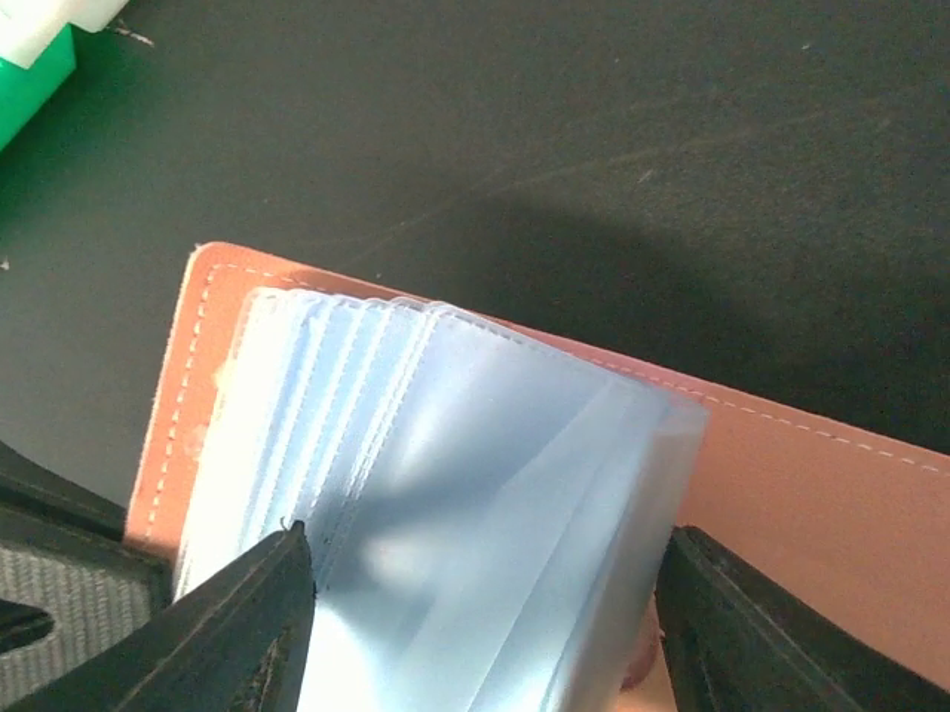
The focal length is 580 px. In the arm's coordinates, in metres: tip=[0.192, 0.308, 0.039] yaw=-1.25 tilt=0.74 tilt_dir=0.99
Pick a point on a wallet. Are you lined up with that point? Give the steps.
Wallet: at (829, 505)
Spot straight below the gripper: (485, 559)
Gap right in the image ≈ 0.049 m
Gap up in the image ≈ 0.009 m
Image right, in the arm's axes = (cos(yaw), sin(yaw)) = (cos(-1.25), sin(-1.25)) = (0.315, -0.949)
Image up, in the arm's axes = (-sin(yaw), cos(yaw)) = (0.949, 0.315)
Move = gap right * image right + gap up * image up = 0.049 * (0.315, -0.949) + 0.009 * (0.949, 0.315) = (0.024, -0.044) m
New position = tip + move = (0.192, 0.308) + (0.024, -0.044) = (0.216, 0.264) m
Distance to move = sqrt(0.024^2 + (-0.044)^2) = 0.050 m
Lined up (within 0.02 m)? 0.050 >= 0.02, so no
